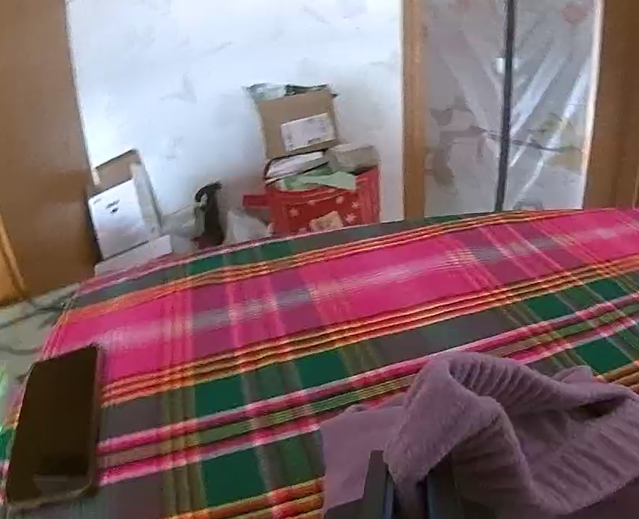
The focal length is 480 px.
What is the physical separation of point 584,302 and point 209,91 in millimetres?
1227

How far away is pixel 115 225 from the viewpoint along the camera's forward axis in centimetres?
131.8

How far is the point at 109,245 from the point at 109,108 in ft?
1.367

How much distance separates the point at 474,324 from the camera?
1.256 ft

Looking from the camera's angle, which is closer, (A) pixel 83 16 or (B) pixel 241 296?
(B) pixel 241 296

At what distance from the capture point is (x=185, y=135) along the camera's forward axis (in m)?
1.387

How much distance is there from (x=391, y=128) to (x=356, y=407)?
1.237m

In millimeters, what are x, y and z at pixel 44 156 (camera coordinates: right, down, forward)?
(-715, -288, 1068)

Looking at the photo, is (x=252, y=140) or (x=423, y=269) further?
(x=252, y=140)

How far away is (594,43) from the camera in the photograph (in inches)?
62.30

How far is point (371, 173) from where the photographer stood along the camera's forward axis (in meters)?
1.250

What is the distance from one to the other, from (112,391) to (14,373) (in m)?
0.402

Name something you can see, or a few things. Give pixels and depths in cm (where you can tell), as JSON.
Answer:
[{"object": "purple fleece garment", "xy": [611, 478]}, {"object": "dark phone", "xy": [55, 427], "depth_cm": 31.4}]

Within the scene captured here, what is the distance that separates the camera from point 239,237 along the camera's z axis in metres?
1.377

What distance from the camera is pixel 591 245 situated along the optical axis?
49.6 centimetres

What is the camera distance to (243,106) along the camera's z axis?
1364 mm

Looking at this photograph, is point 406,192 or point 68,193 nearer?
point 68,193

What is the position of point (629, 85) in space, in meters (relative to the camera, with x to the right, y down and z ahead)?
(1.067, -0.688, 1.390)
